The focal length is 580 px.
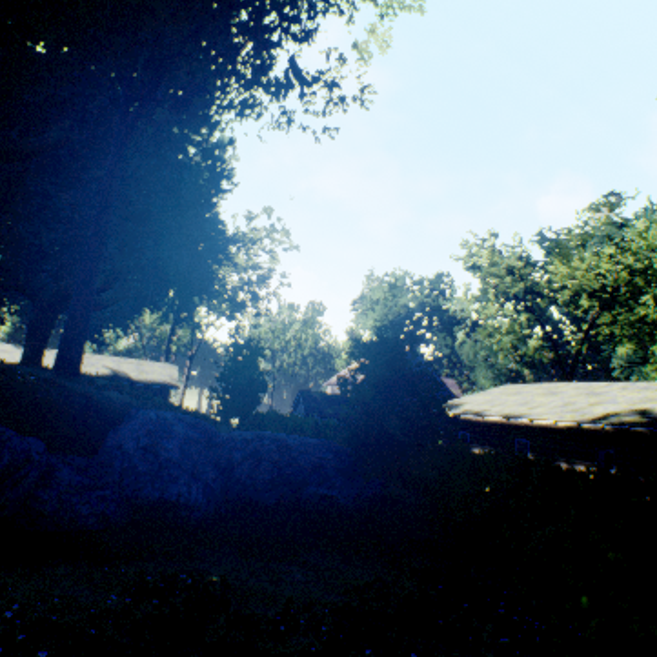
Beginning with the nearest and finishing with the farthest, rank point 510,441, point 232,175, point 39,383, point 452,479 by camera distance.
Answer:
point 39,383
point 452,479
point 510,441
point 232,175

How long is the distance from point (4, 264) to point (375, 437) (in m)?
32.3

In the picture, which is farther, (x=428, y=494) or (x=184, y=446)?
(x=428, y=494)

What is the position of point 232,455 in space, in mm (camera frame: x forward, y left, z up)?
(15053, 2471, -3099)

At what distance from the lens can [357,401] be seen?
15.3 meters

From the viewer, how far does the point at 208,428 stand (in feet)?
52.6

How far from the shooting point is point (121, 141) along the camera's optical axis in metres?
18.7

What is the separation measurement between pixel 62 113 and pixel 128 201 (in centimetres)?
656

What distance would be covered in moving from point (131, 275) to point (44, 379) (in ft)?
113

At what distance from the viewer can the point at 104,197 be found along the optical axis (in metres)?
18.1

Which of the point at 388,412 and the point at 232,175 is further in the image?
the point at 232,175

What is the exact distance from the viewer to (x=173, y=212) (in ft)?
120

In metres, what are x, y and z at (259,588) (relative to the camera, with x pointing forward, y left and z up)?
(10.30, 1.19, -4.22)

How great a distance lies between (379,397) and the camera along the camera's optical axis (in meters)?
15.0

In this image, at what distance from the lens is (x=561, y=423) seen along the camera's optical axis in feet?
81.9

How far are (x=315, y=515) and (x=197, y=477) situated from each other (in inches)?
131

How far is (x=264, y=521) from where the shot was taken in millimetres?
15600

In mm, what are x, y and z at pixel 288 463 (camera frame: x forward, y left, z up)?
(14990, 1054, -3238)

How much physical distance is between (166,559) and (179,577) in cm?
112

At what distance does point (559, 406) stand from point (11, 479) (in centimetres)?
2304

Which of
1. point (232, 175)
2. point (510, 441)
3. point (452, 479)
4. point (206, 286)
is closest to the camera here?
point (452, 479)

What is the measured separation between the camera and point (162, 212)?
37.3 meters

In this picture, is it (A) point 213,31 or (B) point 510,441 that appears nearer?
(A) point 213,31
